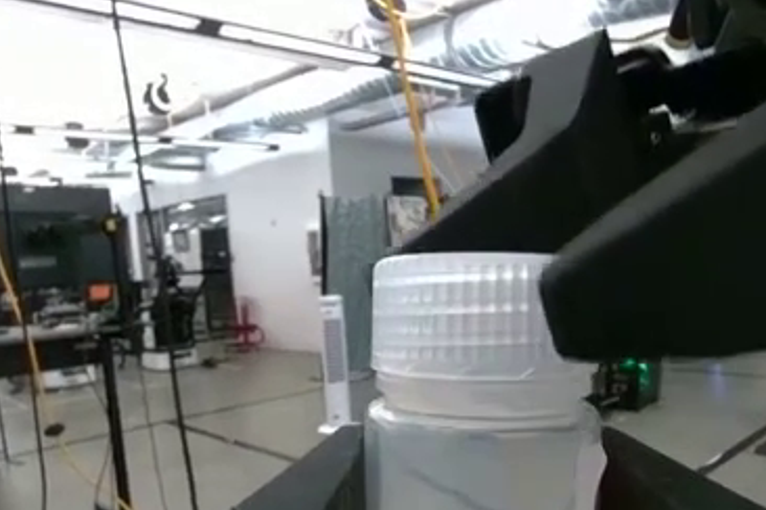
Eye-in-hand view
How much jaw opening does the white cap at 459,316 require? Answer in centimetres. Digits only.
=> 2.4
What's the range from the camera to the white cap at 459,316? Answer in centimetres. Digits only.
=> 8.5
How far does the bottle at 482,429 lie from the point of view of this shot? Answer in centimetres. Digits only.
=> 8.4
